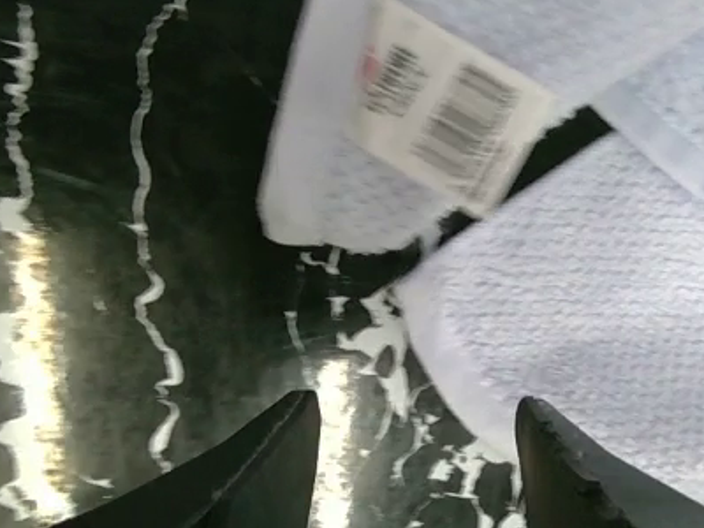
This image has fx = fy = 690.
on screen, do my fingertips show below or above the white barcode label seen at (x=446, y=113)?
below

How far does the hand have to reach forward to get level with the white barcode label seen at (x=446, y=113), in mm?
approximately 43 millimeters

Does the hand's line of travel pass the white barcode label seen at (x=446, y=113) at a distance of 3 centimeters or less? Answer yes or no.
no

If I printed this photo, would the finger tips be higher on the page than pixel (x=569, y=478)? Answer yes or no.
yes

